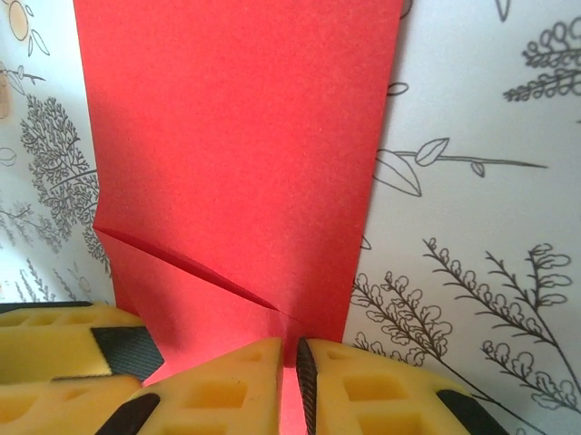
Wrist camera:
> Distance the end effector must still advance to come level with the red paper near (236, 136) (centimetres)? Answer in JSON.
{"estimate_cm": 1.3}
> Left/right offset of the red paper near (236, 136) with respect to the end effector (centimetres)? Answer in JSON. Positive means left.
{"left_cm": 1.4}
